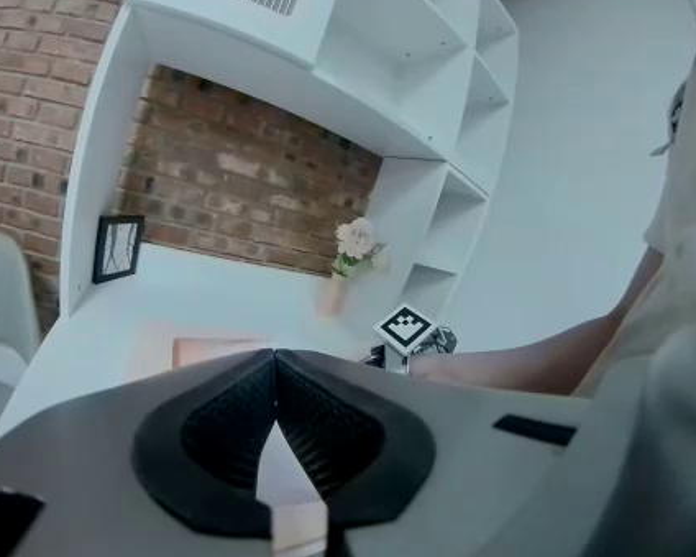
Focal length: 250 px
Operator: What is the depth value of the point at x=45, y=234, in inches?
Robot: Approx. 13.1 in
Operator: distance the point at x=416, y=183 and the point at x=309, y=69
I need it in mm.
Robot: Approx. 426 mm
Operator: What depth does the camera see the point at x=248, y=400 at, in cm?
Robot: Approx. 8.7 cm
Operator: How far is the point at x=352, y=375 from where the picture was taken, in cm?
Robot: Approx. 9.4 cm
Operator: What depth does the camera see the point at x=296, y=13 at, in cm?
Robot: Approx. 23.8 cm
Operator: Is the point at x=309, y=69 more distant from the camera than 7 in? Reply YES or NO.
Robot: YES
